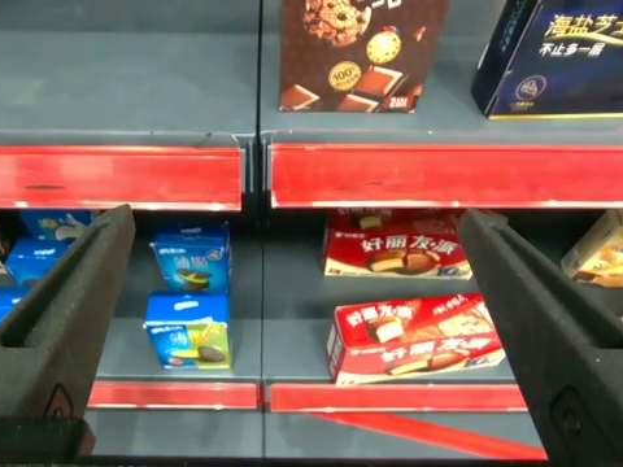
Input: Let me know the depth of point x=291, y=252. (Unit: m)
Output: 0.718 metres.
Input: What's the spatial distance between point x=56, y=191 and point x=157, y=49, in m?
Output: 0.144 metres.
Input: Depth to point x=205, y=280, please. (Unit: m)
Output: 0.607 metres.
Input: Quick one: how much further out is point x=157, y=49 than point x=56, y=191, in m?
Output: 0.065 metres.
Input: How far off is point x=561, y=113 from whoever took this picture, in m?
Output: 0.294 metres.
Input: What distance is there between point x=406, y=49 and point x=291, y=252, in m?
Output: 0.491 metres.
